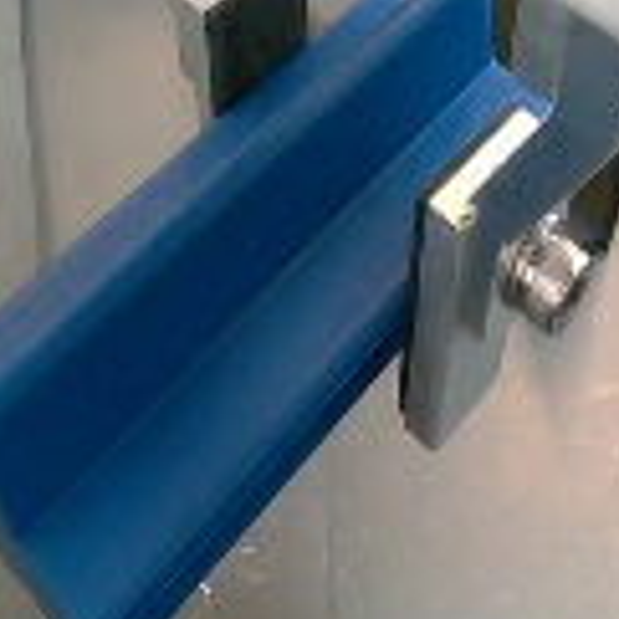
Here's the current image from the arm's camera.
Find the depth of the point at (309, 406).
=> 5.0 in
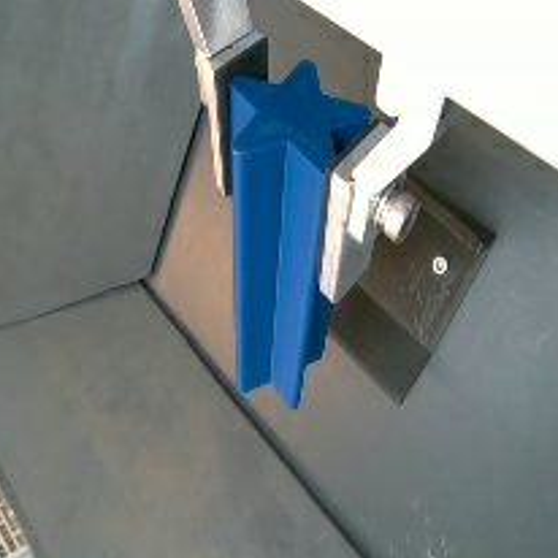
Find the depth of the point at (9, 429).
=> 16.6 in
